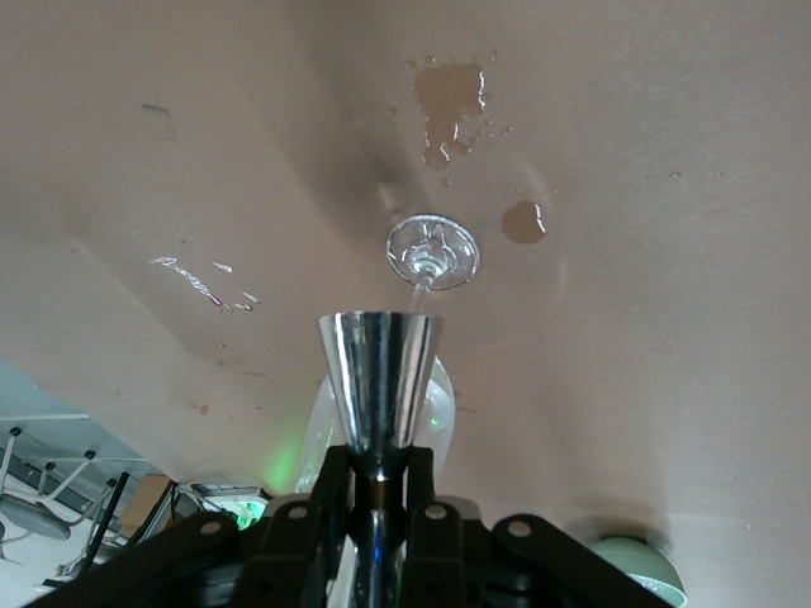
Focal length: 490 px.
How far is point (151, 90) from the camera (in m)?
0.318
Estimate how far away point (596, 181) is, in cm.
29.6
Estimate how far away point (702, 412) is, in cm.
42.6
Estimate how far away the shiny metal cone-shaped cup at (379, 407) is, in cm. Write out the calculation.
Physical span ≈ 4.9 cm
Endpoints: (379, 312), (379, 479)
Span in the image = 479 - 312 = 167 px
Distance from the camera = focal length × physical span / span in the image = 490 × 4.9 / 167 = 14.4 cm
